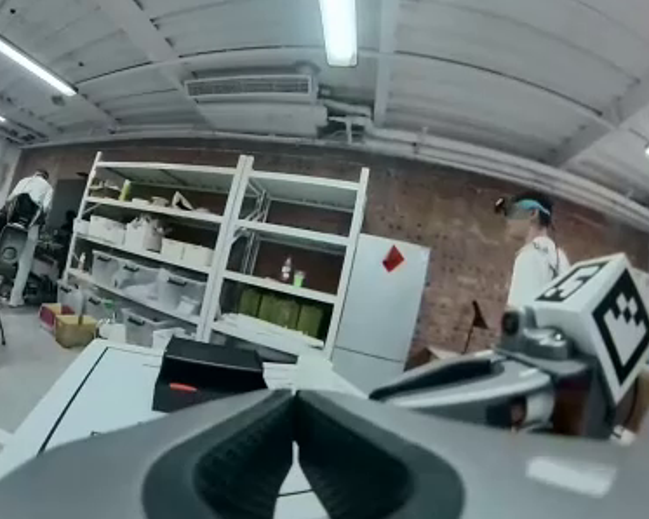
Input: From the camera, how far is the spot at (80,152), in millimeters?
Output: 3202 mm
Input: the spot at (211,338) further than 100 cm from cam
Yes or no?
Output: yes
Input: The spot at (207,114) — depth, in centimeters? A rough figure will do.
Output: 244 cm
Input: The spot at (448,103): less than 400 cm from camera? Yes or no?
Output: yes
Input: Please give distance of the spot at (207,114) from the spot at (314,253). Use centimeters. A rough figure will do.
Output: 190 cm
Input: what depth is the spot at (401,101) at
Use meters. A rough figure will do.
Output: 2.33 m
